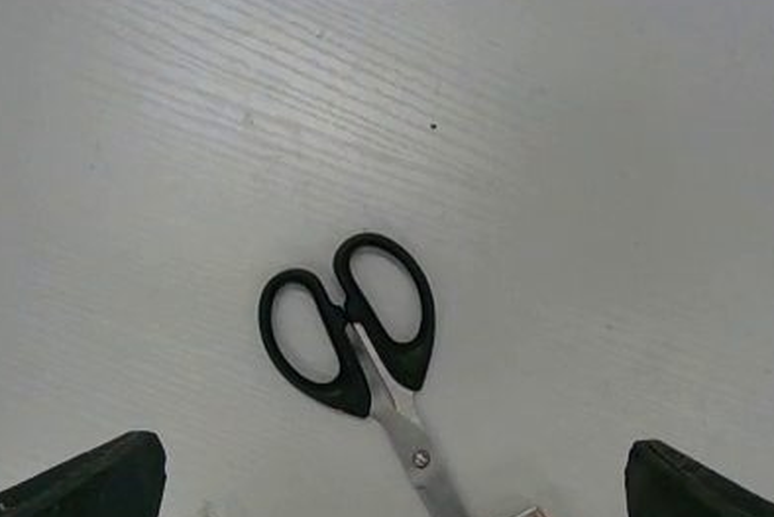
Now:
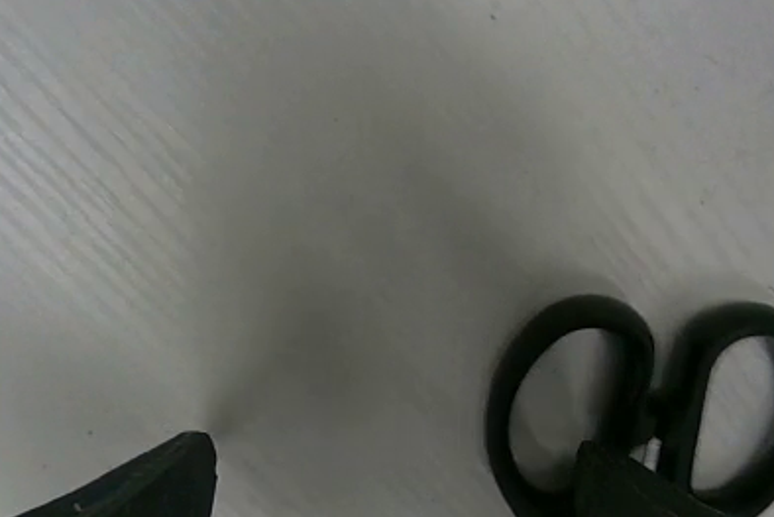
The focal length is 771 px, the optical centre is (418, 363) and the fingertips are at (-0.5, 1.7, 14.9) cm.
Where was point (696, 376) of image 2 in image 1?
[345, 285]
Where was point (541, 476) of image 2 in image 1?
[322, 377]
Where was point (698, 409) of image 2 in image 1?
[361, 300]
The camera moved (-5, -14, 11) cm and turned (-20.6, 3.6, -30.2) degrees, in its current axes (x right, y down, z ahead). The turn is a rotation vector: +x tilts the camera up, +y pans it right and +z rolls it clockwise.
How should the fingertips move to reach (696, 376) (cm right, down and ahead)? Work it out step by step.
In image 1: (345, 285)
Lens distortion: small
Without the rotation = (345, 285) rotated by (20.6, -3.6, 30.2) degrees = (420, -52)
Shift in y = -52 - 376 = -428 px
Pixels from centre = -52 - 363 = -415 px
Depth = (focal length * move down - pixels from centre * move ahead) / shift = (771 * (-14) - (-415) * 11) / (-428) = (-10794 - (-4565)) / (-428) = -6229 / (-428) = 14.6 cm
Right of the camera = (x - centre x) * depth / focal length = (696 - 418) * 14.6 / 771 = 5.3 cm
Down from the camera = (y - centre y) * depth / focal length = (376 - 363) * 14.6 / 771 = 0.2 cm
Offset = (right, down, depth) - fingertips = (5.3, 0.2, 14.6) - (-0.5, 1.7, 14.9) = (5.8, -1.5, -0.3) cm
If I closed now, would that point be between the fingertips? no
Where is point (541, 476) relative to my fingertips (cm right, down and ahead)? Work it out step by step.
In image 1: (322, 377)
Lens distortion: small
Without the rotation = (322, 377) rotated by (20.6, -3.6, 30.2) degrees = (348, 32)
Shift in y = 32 - 476 = -444 px
Pixels from centre = 32 - 363 = -331 px
Depth = (focal length * move down - pixels from centre * move ahead) / shift = (771 * (-14) - (-331) * 11) / (-444) = (-10794 - (-3641)) / (-444) = -7153 / (-444) = 16.1 cm
Right of the camera = (x - centre x) * depth / focal length = (541 - 418) * 16.1 / 771 = 2.6 cm
Down from the camera = (y - centre y) * depth / focal length = (476 - 363) * 16.1 / 771 = 2.4 cm
Offset = (right, down, depth) - fingertips = (2.6, 2.4, 16.1) - (-0.5, 1.7, 14.9) = (3.1, 0.7, 1.2) cm
If I closed now, would that point be between the fingertips? maybe
